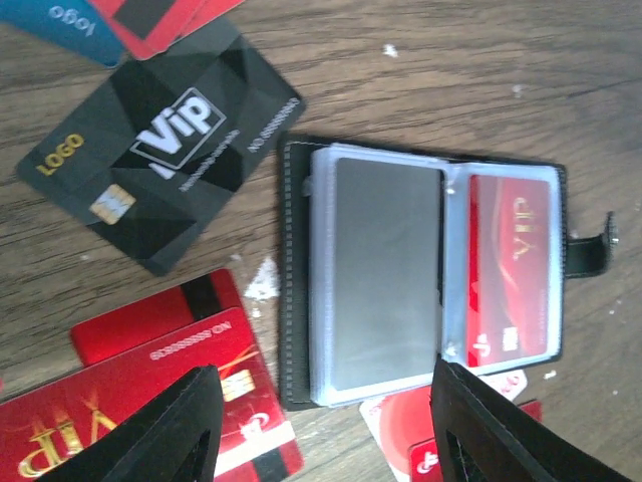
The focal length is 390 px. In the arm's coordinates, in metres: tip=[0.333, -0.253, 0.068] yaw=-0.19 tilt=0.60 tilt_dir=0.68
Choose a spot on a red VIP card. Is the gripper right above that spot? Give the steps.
Red VIP card: pixel (136, 323)
Going straight down, the gripper lands at: (264, 338)
Offset right in the picture ≈ -0.044 m
Offset up in the picture ≈ 0.010 m
Picture right, in the arm's axes = (cos(yaw), sin(yaw)) = (cos(-0.19), sin(-0.19)) = (0.982, -0.189)
Picture up, in the arm's axes = (-sin(yaw), cos(yaw)) = (0.189, 0.982)
Move = offset right × picture right + offset up × picture up = -0.044 × (0.982, -0.189) + 0.010 × (0.189, 0.982) = (-0.041, 0.018) m
New position = tip + move = (0.333, -0.253) + (-0.041, 0.018) = (0.292, -0.235) m
Distance to move = √((-0.041)² + 0.018²) = 0.045 m
Lined up (within 0.02 m)? 0.045 ≥ 0.02, so no
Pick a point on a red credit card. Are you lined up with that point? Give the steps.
Red credit card: pixel (507, 323)
Going straight down, the gripper lands at: (264, 338)
Offset right in the picture ≈ 0.112 m
Offset up in the picture ≈ -0.002 m
Picture right, in the arm's axes = (cos(yaw), sin(yaw)) = (cos(-0.19), sin(-0.19)) = (0.982, -0.189)
Picture up, in the arm's axes = (-sin(yaw), cos(yaw)) = (0.189, 0.982)
Move = offset right × picture right + offset up × picture up = 0.112 × (0.982, -0.189) + (-0.002) × (0.189, 0.982) = (0.110, -0.023) m
New position = tip + move = (0.333, -0.253) + (0.110, -0.023) = (0.443, -0.276) m
Distance to move = √(0.110² + (-0.023)²) = 0.112 m
Lined up (within 0.02 m)? 0.112 ≥ 0.02, so no
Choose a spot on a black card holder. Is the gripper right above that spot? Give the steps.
Black card holder: pixel (587, 256)
Going straight down, the gripper lands at: (264, 338)
Offset right in the picture ≈ 0.171 m
Offset up in the picture ≈ 0.029 m
Picture right, in the arm's axes = (cos(yaw), sin(yaw)) = (cos(-0.19), sin(-0.19)) = (0.982, -0.189)
Picture up, in the arm's axes = (-sin(yaw), cos(yaw)) = (0.189, 0.982)
Move = offset right × picture right + offset up × picture up = 0.171 × (0.982, -0.189) + 0.029 × (0.189, 0.982) = (0.173, -0.004) m
New position = tip + move = (0.333, -0.253) + (0.173, -0.004) = (0.506, -0.257) m
Distance to move = √(0.173² + (-0.004)²) = 0.173 m
Lined up (within 0.02 m)? 0.173 ≥ 0.02, so no
